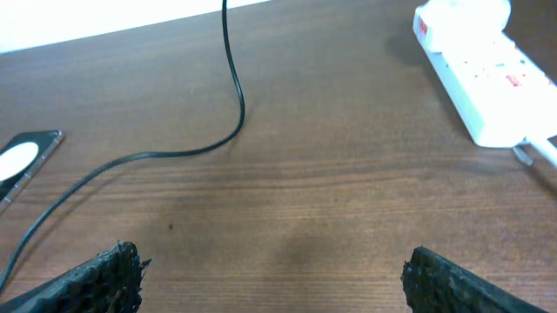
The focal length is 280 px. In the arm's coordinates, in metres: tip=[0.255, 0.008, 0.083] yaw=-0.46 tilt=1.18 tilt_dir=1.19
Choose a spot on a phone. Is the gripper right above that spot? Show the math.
Phone: pixel (30, 148)
Where the gripper would land: below the image
Offset right in the image ≈ -0.311 m
Offset up in the image ≈ 0.187 m
Image right, in the arm's axes = (cos(yaw), sin(yaw)) = (cos(-0.46), sin(-0.46)) = (0.896, -0.444)
Image up, in the arm's axes = (-sin(yaw), cos(yaw)) = (0.444, 0.896)
Move = offset right * image right + offset up * image up = -0.311 * (0.896, -0.444) + 0.187 * (0.444, 0.896) = (-0.196, 0.306) m
Target = tip + move = (0.255, 0.008) + (-0.196, 0.306) = (0.059, 0.314) m
Distance to move = sqrt((-0.196)^2 + 0.306^2) = 0.363 m
Lined up (within 0.02 m)? 0.363 >= 0.02, so no
